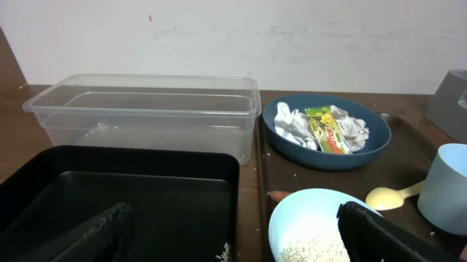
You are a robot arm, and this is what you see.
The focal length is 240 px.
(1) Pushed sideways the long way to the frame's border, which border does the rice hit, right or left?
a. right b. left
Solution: b
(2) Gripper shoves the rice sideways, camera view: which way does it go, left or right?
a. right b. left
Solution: a
